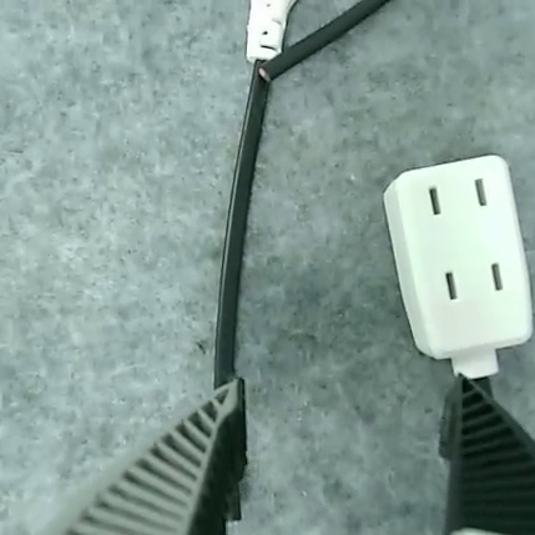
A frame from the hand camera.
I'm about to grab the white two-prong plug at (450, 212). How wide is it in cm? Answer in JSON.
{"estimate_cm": 3.2}

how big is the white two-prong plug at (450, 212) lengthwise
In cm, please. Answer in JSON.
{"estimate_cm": 5.7}

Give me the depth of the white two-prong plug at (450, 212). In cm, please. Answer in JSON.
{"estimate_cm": 14.4}

